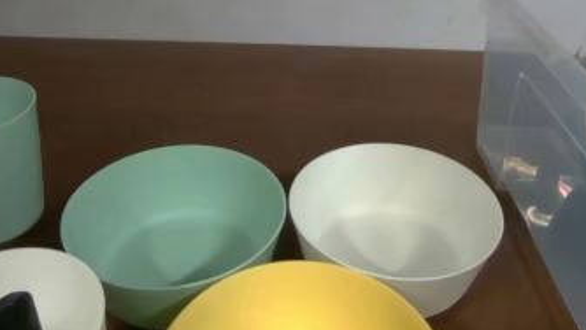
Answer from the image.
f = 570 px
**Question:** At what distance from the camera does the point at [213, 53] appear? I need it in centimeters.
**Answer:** Somewhere near 60.0 centimeters.

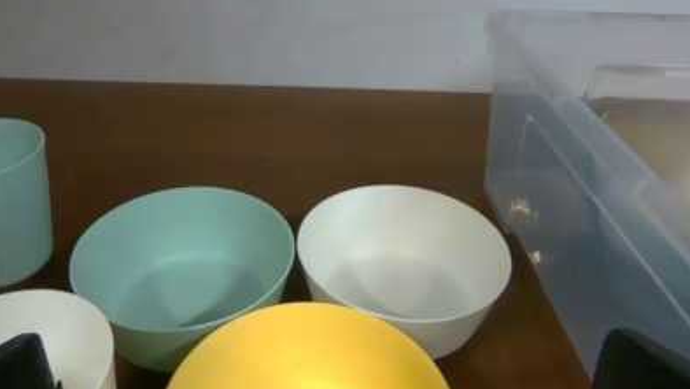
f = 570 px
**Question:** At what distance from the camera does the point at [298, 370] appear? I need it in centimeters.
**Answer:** Somewhere near 28.8 centimeters.

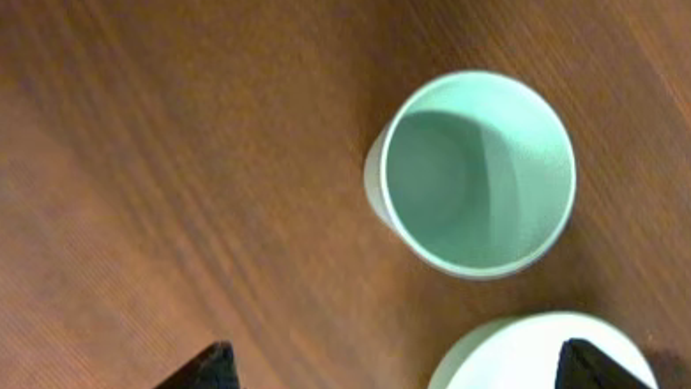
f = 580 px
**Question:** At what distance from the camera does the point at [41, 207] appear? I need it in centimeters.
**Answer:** Somewhere near 26.7 centimeters.

